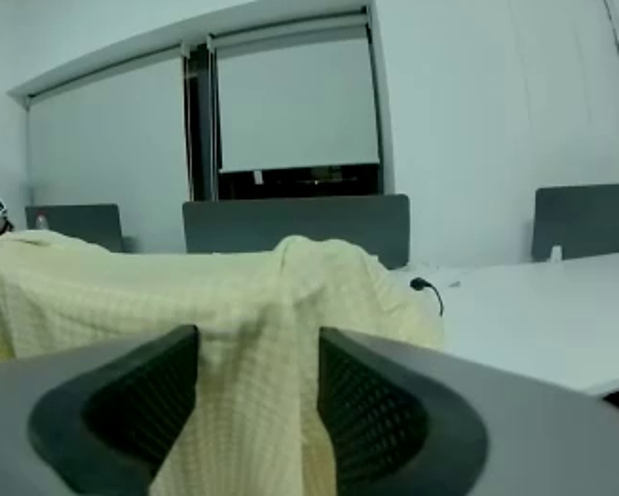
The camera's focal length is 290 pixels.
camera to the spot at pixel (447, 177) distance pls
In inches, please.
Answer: ~36.5 inches.
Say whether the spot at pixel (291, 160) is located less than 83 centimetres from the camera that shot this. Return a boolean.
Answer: False
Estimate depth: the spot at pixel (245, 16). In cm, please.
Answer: ~90.2 centimetres.
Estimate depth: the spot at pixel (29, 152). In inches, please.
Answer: ~49.8 inches.
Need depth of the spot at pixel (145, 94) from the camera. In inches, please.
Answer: ~42.8 inches.
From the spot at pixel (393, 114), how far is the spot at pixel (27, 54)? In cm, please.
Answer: ~209.5 centimetres.
